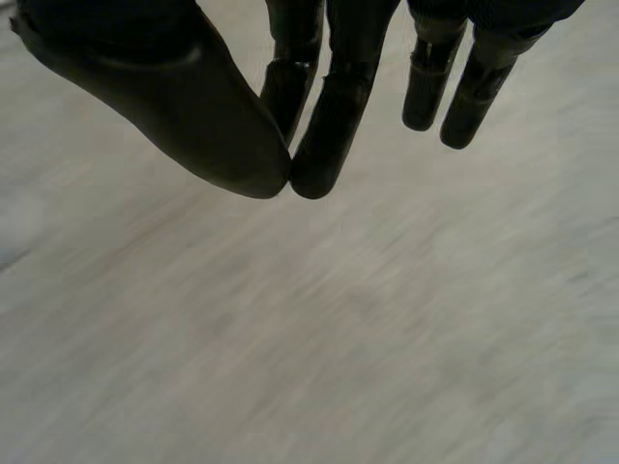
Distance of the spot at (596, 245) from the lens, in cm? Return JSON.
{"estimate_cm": 55.6}
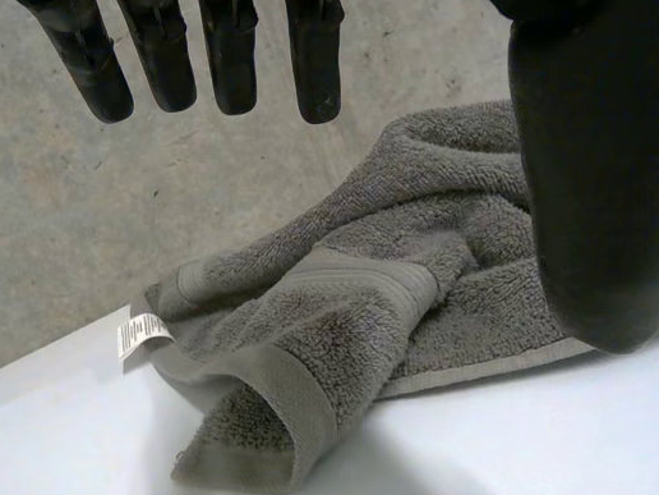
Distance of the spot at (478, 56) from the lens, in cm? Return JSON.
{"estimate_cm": 70.2}
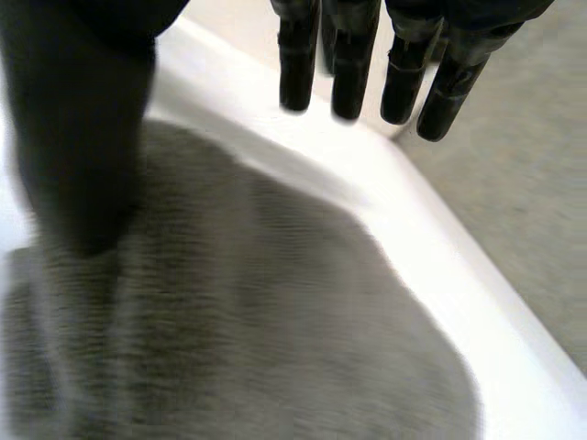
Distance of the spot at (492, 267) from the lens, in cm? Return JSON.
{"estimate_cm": 68.5}
